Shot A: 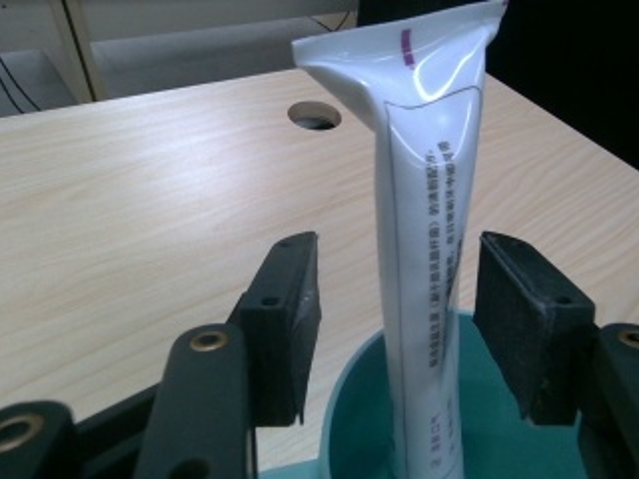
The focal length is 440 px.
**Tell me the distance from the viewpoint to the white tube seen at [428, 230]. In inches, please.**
3.0

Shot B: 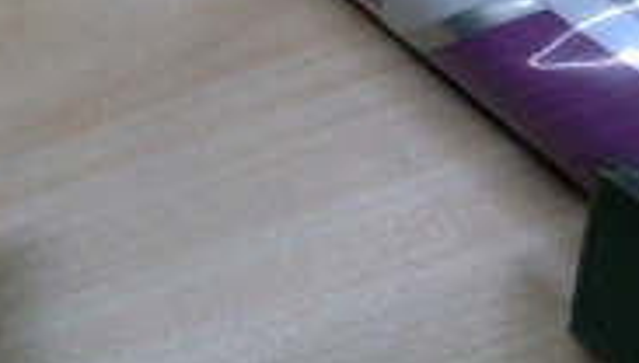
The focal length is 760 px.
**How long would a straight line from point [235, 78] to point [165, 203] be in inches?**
1.0

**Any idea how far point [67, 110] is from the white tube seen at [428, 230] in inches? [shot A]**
14.7

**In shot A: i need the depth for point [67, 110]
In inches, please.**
14.2

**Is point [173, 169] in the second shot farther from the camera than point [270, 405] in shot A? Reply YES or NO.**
YES

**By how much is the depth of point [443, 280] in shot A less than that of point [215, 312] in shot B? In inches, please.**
0.9

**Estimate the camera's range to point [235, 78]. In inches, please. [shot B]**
4.7

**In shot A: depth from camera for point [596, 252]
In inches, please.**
12.4

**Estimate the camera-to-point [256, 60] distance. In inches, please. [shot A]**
68.2

